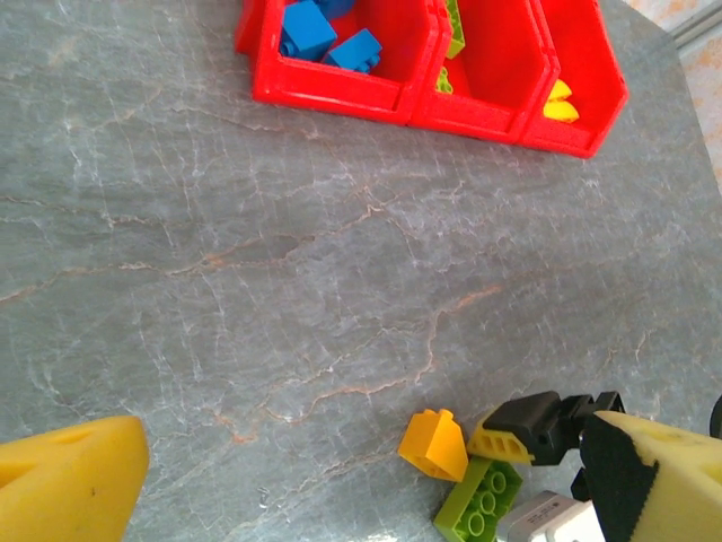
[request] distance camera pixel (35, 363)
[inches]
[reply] 8.1
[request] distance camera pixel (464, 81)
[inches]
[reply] 16.7
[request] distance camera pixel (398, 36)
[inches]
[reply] 12.9
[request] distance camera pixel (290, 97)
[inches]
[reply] 11.2
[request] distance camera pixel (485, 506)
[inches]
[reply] 11.2
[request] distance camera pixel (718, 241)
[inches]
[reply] 25.1
